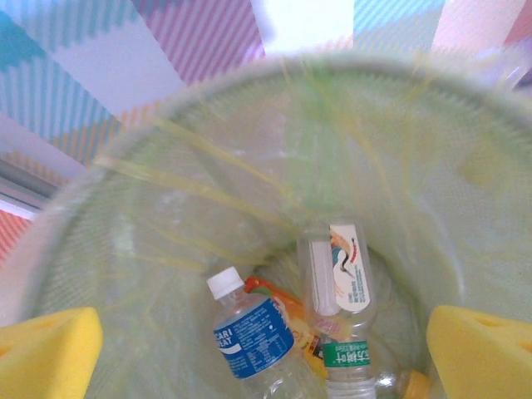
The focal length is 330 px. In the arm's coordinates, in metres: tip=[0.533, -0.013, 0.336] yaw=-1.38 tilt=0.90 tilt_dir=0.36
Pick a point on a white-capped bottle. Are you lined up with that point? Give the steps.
White-capped bottle: at (253, 337)
Going straight down, the gripper lands at: (318, 340)
Gap right in the image ≈ -0.051 m
Gap up in the image ≈ 0.004 m
Image right, in the arm's axes = (cos(yaw), sin(yaw)) = (cos(-1.38), sin(-1.38)) = (0.190, -0.982)
Image up, in the arm's axes = (-sin(yaw), cos(yaw)) = (0.982, 0.190)
Move = gap right × image right + gap up × image up = -0.051 × (0.190, -0.982) + 0.004 × (0.982, 0.190) = (-0.006, 0.051) m
Goal = tip + move = (0.533, -0.013) + (-0.006, 0.051) = (0.527, 0.038) m
Distance to move = √((-0.006)² + 0.051²) = 0.051 m
Lined up (within 0.02 m)? 0.051 ≥ 0.02, so no
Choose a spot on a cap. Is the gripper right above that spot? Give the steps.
Cap: at (226, 282)
Going straight down, the gripper lands at: (318, 340)
Gap right in the image ≈ -0.078 m
Gap up in the image ≈ 0.052 m
Image right, in the arm's axes = (cos(yaw), sin(yaw)) = (cos(-1.38), sin(-1.38)) = (0.190, -0.982)
Image up, in the arm's axes = (-sin(yaw), cos(yaw)) = (0.982, 0.190)
Move = gap right × image right + gap up × image up = -0.078 × (0.190, -0.982) + 0.052 × (0.982, 0.190) = (0.036, 0.086) m
Goal = tip + move = (0.533, -0.013) + (0.036, 0.086) = (0.569, 0.073) m
Distance to move = √(0.036² + 0.086²) = 0.093 m
Lined up (within 0.02 m)? 0.093 ≥ 0.02, so no
